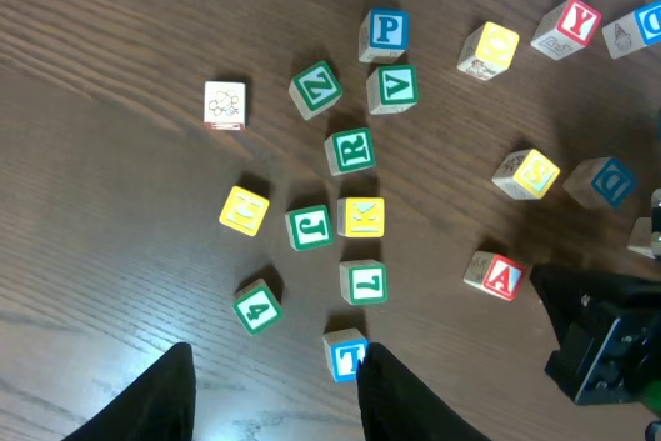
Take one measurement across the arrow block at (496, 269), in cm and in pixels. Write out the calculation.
Actual size ≈ 3.1 cm
Opposite edges: (487, 291), (502, 256)
Apparent size = √((502 − 487)² + (291 − 256)²) = 38 px
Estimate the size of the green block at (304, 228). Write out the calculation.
Actual size ≈ 3.2 cm
Opposite edges: (289, 232), (330, 223)
Apparent size = √((330 − 289)² + (232 − 223)²) = 42 px
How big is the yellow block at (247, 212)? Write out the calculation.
Actual size ≈ 3.1 cm
Opposite edges: (225, 203), (263, 219)
Apparent size = √((263 − 225)² + (219 − 203)²) = 41 px
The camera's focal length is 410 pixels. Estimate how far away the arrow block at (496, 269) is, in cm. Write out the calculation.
Depth = focal length × actual size ÷ apparent size = 410 × 3.1 ÷ 38 = 33.4 cm
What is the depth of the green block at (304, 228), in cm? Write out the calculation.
Depth = focal length × actual size ÷ apparent size = 410 × 3.2 ÷ 42 = 31.2 cm
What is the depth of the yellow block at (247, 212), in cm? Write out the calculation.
Depth = focal length × actual size ÷ apparent size = 410 × 3.1 ÷ 41 = 31.0 cm
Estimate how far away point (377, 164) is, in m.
0.34
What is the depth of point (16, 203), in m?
0.32
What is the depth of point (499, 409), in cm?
35.7
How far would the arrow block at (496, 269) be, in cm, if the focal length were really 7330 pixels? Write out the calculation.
Depth = focal length × actual size ÷ apparent size = 7330 × 3.1 ÷ 38 = 598.0 cm
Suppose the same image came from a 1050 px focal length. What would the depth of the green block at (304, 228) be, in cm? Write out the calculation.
Depth = focal length × actual size ÷ apparent size = 1050 × 3.2 ÷ 42 = 80.0 cm
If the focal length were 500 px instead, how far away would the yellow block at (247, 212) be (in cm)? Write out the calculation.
Depth = focal length × actual size ÷ apparent size = 500 × 3.1 ÷ 41 = 37.8 cm
